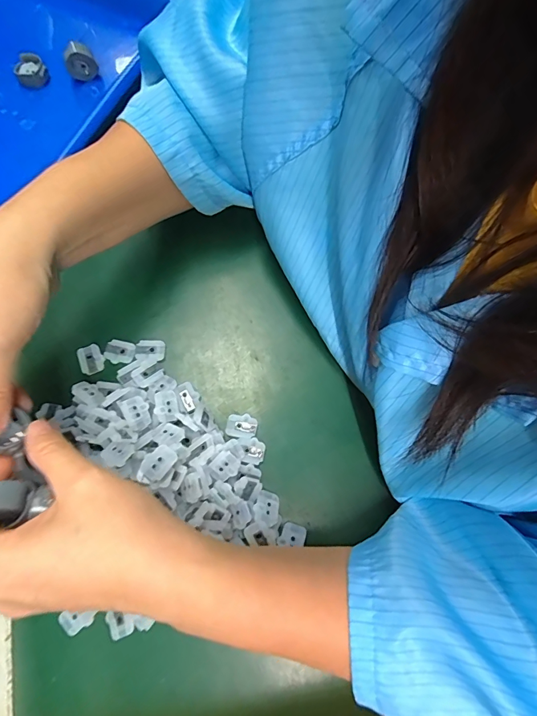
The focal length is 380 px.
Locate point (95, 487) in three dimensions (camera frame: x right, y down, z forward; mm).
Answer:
(-82, 61, 183)

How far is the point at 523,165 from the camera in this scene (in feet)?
0.532

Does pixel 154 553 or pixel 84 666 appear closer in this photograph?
pixel 154 553

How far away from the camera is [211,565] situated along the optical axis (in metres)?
0.178

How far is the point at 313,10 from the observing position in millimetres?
196

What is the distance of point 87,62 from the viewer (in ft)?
1.151

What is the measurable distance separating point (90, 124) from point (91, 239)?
6.24 inches

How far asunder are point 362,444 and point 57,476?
0.193m

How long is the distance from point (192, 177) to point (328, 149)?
91 mm

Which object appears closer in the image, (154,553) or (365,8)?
(365,8)

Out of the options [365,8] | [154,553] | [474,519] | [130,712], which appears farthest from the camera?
[130,712]

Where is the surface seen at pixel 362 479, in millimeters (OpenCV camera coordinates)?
(66, 85, 270)

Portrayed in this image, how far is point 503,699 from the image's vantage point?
0.516ft

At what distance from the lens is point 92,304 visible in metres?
0.298

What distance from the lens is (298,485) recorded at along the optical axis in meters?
0.269

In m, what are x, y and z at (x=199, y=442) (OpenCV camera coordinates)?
(-0.046, 0.057, 0.257)

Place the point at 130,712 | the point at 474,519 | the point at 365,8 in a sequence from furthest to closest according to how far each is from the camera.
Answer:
the point at 130,712, the point at 474,519, the point at 365,8

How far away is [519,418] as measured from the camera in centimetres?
16.8

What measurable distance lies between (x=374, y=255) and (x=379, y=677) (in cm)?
20.0

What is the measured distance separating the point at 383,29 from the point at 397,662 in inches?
10.29

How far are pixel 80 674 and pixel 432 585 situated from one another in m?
0.219

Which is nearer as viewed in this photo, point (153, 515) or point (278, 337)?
point (153, 515)

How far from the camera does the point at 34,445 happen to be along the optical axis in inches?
7.96
